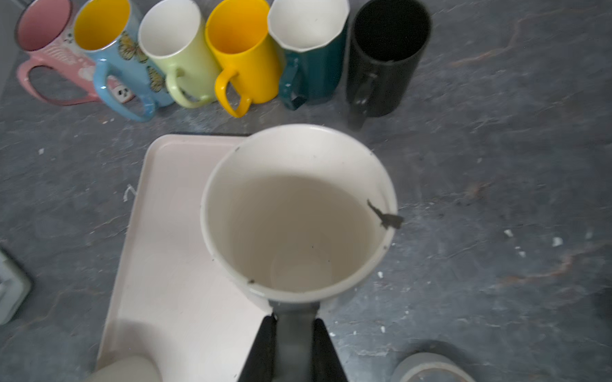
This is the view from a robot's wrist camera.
From point x=356, y=71, how far is point x=189, y=162?
A. 26.1 cm
B. 14.3 cm
C. 47.5 cm
-> A
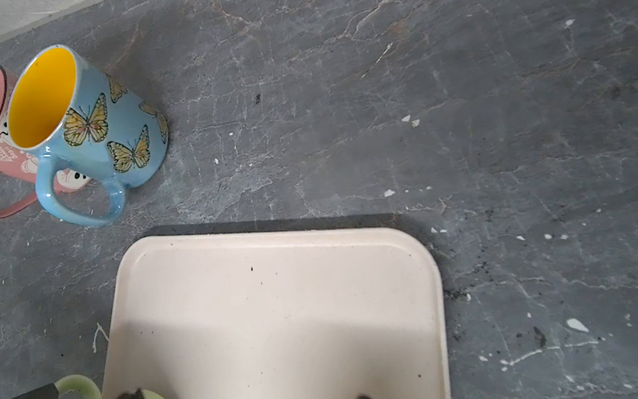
From point x=478, y=126, how far is point x=392, y=165?
A. 1.9 cm
B. 10.6 cm
C. 3.3 cm
D. 6.0 cm
-> D
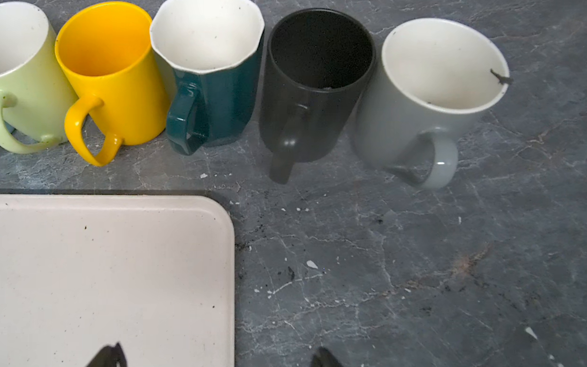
From point x=513, y=47, how far is point x=583, y=116?
A. 9.5 cm
B. 5.7 cm
C. 15.8 cm
-> A
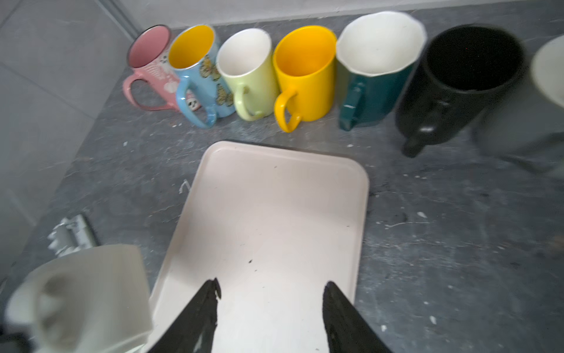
From point x=40, y=24, how far is point x=401, y=171?
A. 79.6 cm
B. 127.2 cm
-> A
